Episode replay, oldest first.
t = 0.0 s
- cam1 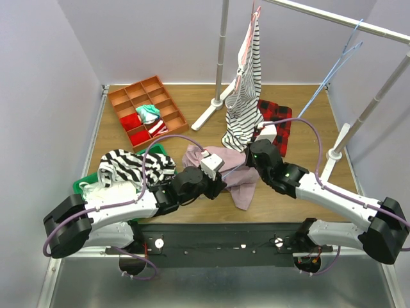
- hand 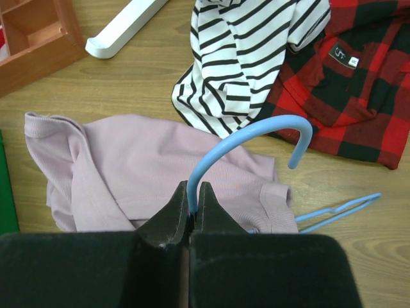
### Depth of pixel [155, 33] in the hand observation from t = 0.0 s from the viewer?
Approximately 0.374 m.

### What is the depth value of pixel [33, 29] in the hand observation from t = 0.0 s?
Estimated at 0.403 m.

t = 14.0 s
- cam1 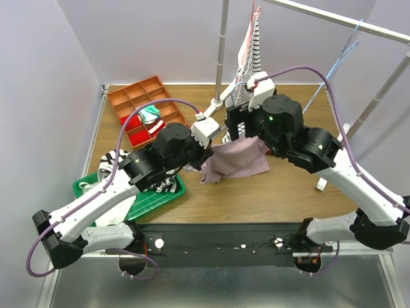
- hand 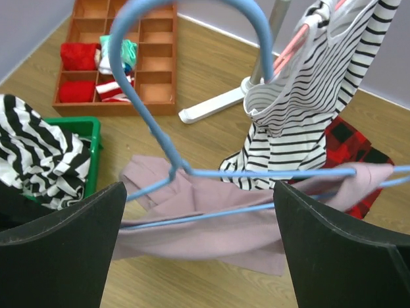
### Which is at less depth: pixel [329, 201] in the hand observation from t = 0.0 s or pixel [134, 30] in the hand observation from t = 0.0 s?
Pixel [329, 201] in the hand observation from t = 0.0 s, I think.

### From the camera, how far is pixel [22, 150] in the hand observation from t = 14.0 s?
I'd say 0.498 m.

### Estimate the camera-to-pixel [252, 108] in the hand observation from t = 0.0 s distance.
0.278 m.

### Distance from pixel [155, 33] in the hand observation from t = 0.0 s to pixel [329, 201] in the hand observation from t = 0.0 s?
Roughly 0.331 m.

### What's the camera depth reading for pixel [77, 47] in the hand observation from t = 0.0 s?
That's 0.363 m.

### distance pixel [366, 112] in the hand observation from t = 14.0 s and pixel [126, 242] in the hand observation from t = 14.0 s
They're about 0.625 m apart.

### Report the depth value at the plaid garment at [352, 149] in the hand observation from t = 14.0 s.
It's about 0.542 m away.

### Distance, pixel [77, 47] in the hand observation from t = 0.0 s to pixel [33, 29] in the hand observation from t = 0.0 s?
Straight line: 0.110 m.

